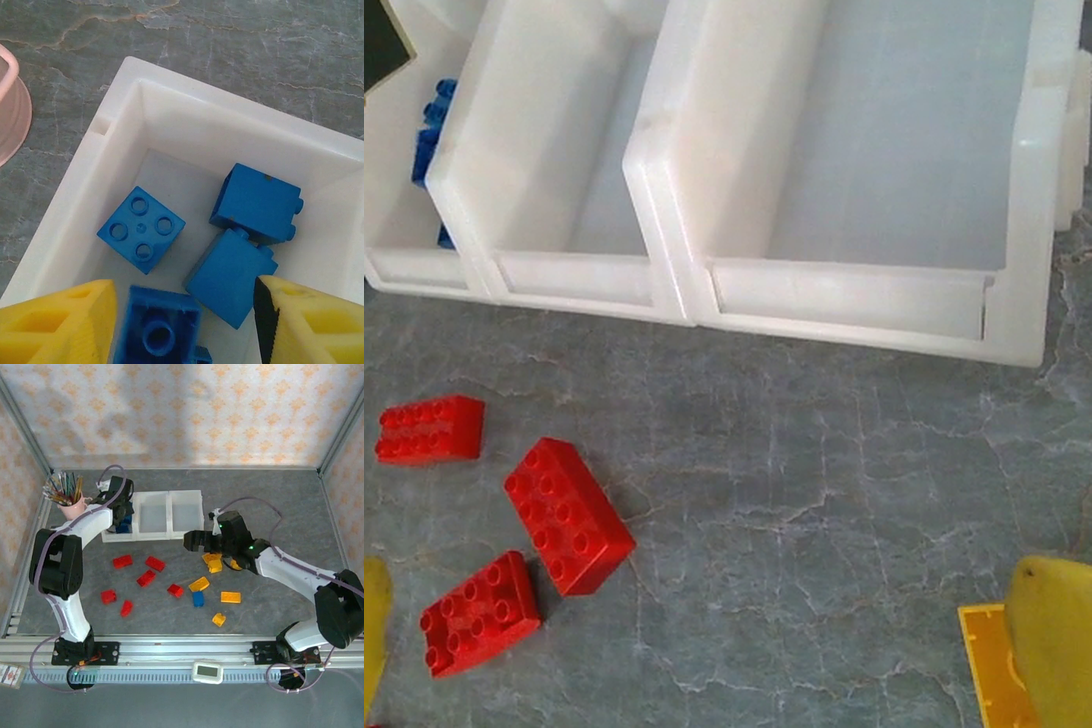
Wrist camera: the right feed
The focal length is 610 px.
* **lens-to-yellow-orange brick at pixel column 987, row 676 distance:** 6 inches.
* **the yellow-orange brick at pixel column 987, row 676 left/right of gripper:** Right.
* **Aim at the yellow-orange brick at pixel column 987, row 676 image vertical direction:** Down.
